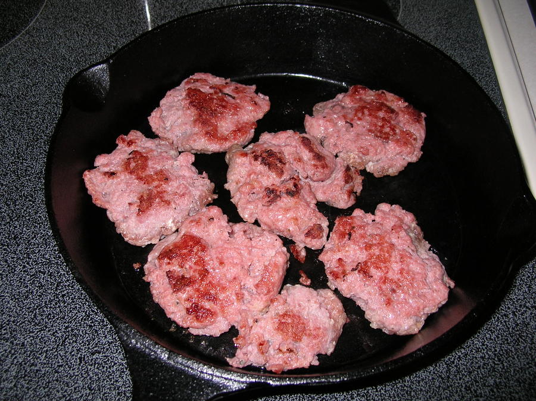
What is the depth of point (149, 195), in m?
0.390
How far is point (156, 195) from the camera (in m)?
0.390
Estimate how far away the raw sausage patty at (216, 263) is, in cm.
35.9
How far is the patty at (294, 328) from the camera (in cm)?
33.8
